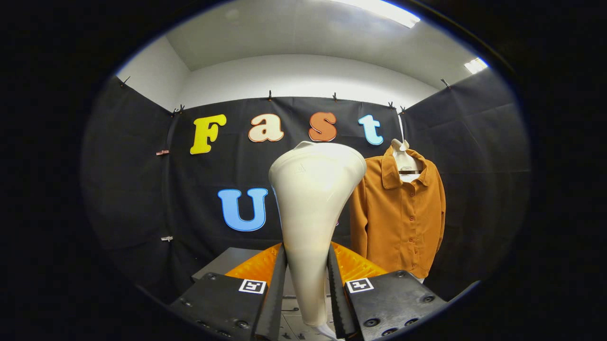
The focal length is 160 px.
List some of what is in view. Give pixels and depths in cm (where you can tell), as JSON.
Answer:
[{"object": "hanger", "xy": [402, 156]}, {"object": "orange button-up shirt", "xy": [401, 218], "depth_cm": 45.0}]

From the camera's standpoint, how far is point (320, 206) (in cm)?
12.7

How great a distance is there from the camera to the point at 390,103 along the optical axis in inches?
47.29

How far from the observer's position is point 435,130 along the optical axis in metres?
0.828

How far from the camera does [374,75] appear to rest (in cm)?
124.1

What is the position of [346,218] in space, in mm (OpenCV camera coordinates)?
(273, 326, 1013)

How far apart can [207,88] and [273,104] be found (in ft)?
2.432

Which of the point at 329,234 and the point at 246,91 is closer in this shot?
the point at 329,234

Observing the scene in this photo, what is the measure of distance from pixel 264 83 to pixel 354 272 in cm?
141.9

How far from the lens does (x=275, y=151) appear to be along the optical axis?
98.2cm

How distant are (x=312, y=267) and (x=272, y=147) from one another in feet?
3.135

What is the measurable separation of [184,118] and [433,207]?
1690mm

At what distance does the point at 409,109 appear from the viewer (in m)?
1.082

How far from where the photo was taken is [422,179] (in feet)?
1.497

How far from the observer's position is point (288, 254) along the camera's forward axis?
4.65 inches

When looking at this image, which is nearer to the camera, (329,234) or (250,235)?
(329,234)

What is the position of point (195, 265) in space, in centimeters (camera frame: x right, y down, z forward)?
(-89.3, 81.7, 79.1)

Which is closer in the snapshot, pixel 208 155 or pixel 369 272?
pixel 369 272
